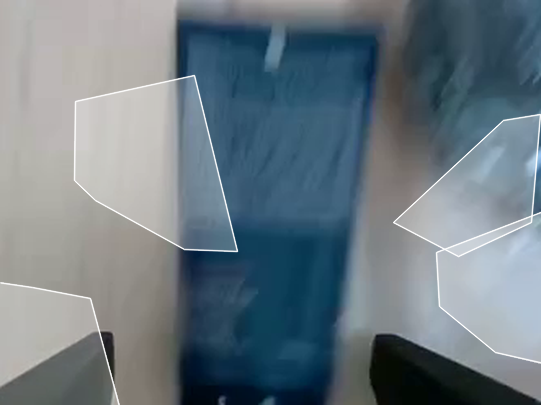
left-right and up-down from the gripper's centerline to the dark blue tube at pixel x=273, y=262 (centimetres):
right: 0.4, up: 2.1
